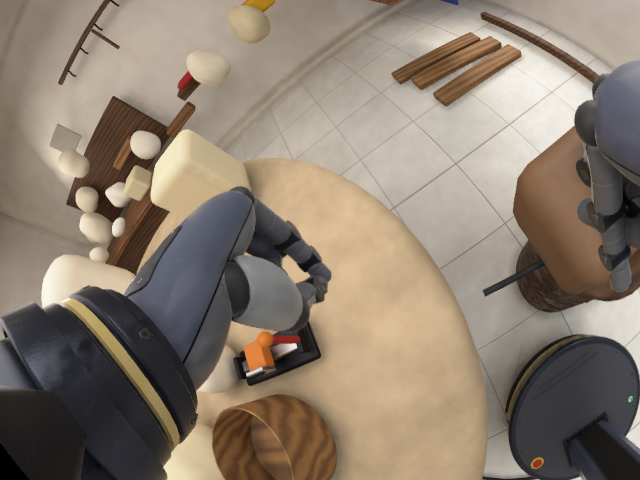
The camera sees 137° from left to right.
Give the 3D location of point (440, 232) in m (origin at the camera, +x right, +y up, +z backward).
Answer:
(0.561, 0.035, -1.161)

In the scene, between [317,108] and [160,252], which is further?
[317,108]

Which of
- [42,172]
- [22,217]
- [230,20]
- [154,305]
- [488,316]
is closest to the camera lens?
[154,305]

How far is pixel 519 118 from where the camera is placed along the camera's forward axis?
103.8cm

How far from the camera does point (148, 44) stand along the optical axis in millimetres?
1461

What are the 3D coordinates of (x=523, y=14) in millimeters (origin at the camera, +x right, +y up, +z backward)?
(1521, 1686, -1059)

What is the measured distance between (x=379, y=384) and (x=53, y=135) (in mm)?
2977

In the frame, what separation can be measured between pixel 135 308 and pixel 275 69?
2.645m

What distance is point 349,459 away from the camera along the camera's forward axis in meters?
0.383

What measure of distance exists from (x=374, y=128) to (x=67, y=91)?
105.19 inches

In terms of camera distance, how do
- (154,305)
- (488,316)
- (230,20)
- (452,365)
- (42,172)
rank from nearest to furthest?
(154,305), (452,365), (488,316), (230,20), (42,172)

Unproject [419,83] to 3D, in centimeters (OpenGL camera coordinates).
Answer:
(62.3, 98.0, -139.9)

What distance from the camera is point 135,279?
0.266 ft

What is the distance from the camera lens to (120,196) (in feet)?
6.092

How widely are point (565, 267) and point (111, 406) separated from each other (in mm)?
518

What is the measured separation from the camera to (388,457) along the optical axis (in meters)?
0.350

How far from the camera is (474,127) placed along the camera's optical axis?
46.55 inches

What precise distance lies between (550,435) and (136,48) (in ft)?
10.841

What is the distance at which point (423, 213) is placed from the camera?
48.63 inches

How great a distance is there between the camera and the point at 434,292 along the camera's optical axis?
411 mm

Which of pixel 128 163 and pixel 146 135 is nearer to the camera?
pixel 146 135

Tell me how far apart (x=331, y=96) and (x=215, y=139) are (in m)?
1.335

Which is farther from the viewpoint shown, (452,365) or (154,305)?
(452,365)
